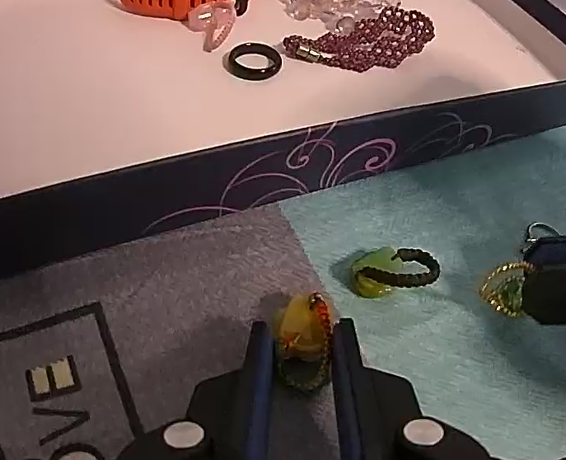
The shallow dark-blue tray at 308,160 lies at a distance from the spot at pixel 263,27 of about 11 cm.
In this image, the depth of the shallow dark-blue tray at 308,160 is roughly 15 cm.
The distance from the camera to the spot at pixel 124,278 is 14 cm.
